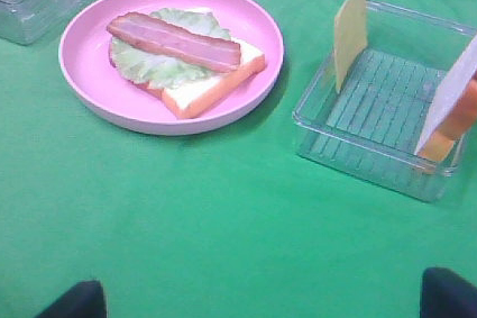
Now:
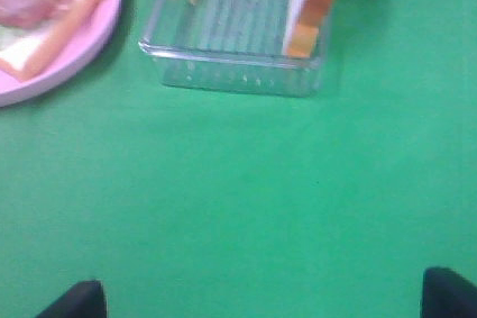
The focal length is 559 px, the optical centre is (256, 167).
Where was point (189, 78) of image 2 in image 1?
[322, 154]
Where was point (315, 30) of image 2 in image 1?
[452, 143]
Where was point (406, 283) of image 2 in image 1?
out of view
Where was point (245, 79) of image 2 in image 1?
[374, 170]
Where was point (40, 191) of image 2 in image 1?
[170, 215]
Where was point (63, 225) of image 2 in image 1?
[182, 249]
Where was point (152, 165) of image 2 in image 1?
[271, 221]
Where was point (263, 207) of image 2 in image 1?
[365, 289]
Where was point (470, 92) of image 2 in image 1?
out of view
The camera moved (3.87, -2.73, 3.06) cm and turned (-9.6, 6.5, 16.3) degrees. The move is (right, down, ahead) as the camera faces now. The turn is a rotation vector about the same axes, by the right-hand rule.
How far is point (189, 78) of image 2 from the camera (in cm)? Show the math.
In image 1: (322, 154)
Lens distortion: small
Corrected for the turn = (322, 154) rotated by (9.6, -6.5, -16.3) degrees = (240, 51)
Shift in x = 240 - 189 = 51 px
Pixels from centre = 240 - 256 = -16 px
Depth = (focal length * move right - pixels from centre * move ahead) / shift = (559 * 3.87 - (-16) * 3.06) / 51 = (2163.33 - (-48.96)) / 51 = 2212.29 / 51 = 43.4 cm
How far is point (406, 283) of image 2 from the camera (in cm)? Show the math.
In image 1: out of view, so can't triangulate
Estimated depth ≈ 35.2 cm
